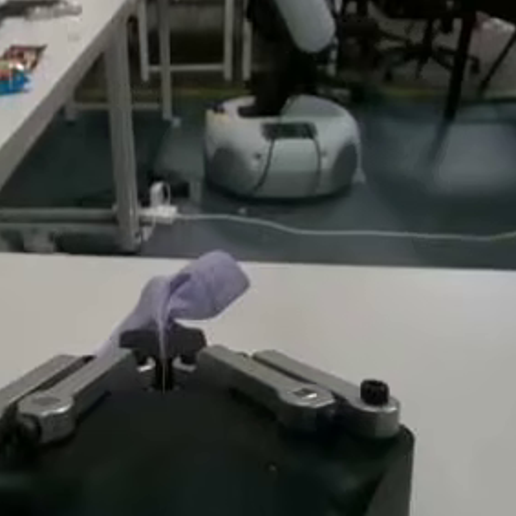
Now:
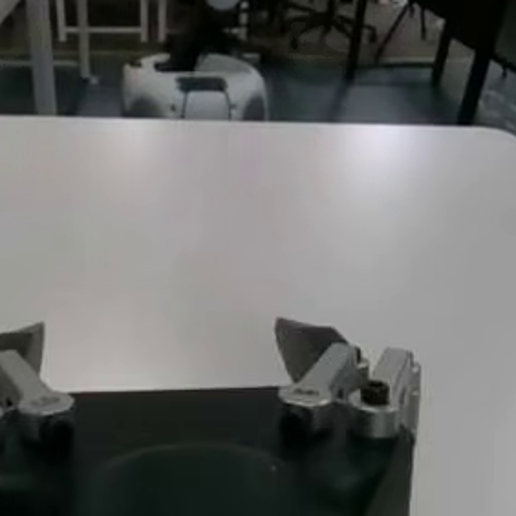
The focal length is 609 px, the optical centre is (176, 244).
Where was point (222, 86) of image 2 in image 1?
[311, 133]
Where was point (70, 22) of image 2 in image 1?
[153, 61]
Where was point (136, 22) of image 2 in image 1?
[220, 59]
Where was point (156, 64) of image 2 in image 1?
[240, 109]
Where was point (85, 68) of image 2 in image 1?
[166, 110]
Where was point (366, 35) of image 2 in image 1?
[469, 67]
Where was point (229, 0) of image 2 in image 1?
[319, 42]
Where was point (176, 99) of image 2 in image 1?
[261, 147]
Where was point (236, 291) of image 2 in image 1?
out of view
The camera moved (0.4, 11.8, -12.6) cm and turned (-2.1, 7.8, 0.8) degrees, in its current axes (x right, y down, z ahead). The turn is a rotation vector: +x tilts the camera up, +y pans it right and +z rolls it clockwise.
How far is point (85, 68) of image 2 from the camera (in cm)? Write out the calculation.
Match in image 1: (166, 110)
Lens distortion: small
Without the rotation = (166, 110) rotated by (2.1, -7.8, -0.8) degrees = (80, 85)
Parallax in y = 85 - 68 = 17 px
Pixels from centre = 85 - 244 = -159 px
Depth = (focal length × move down - pixels from centre × move ahead) / parallax = (609 × 11.8 - (-159) × (-12.6)) / 17 = (7186.2 - 2003.4) / 17 = 5182.8 / 17 = 304.9 cm
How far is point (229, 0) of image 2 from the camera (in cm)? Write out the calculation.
Match in image 1: (319, 42)
Lens distortion: small
Without the rotation = (319, 42) rotated by (2.1, -7.8, -0.8) degrees = (232, 20)
Parallax in y = 20 - 0 = 20 px
Pixels from centre = 20 - 244 = -224 px
Depth = (focal length × move down - pixels from centre × move ahead) / parallax = (609 × 11.8 - (-224) × (-12.6)) / 20 = (7186.2 - 2822.4) / 20 = 4363.8 / 20 = 218.2 cm
